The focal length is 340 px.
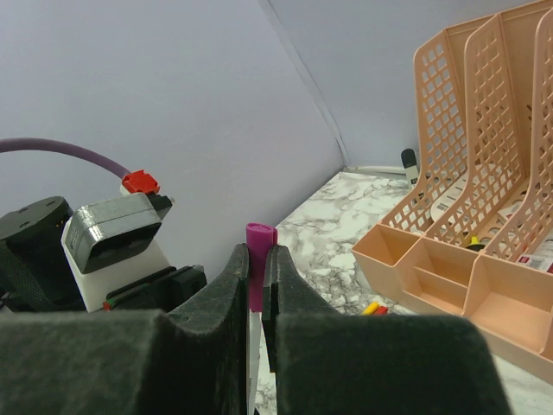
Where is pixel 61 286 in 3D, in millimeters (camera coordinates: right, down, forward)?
(-152, 54, 236)

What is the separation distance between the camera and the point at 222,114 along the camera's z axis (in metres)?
0.770

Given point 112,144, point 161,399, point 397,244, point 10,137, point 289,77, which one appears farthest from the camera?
point 289,77

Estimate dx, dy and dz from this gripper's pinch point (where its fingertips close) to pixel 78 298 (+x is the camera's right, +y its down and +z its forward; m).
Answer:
(-0.139, 0.047, 0.096)

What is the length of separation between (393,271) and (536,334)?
0.157 m

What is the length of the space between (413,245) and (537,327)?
0.498 ft

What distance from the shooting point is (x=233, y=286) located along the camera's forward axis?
0.095m

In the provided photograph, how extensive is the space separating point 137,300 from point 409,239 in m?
0.386

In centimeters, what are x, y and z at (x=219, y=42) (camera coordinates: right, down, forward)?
(-12.7, -36.3, 73.9)

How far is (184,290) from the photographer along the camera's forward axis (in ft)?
0.718

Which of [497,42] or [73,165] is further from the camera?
[73,165]

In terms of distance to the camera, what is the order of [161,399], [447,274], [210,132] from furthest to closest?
[210,132], [447,274], [161,399]

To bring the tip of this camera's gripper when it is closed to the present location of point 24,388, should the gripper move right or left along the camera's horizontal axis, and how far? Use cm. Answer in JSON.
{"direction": "left", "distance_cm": 1.6}

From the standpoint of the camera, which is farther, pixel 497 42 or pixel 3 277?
pixel 497 42

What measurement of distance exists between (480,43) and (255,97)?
0.483m

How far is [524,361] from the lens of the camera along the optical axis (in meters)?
0.341

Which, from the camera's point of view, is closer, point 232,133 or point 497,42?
point 497,42

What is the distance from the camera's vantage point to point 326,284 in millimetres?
600

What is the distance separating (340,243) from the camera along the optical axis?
2.212 feet

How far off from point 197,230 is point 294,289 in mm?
724

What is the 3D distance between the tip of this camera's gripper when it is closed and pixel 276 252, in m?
0.021

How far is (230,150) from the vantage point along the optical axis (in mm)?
795

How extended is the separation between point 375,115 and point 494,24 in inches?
12.63

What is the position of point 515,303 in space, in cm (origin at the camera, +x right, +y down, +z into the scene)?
(27.1, 10.7, 38.4)

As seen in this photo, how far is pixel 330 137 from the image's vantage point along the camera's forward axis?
92.5 centimetres

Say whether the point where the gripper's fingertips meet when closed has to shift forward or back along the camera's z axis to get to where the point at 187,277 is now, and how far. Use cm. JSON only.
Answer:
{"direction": "forward", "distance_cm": 7.5}

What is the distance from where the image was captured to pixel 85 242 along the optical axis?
174 millimetres
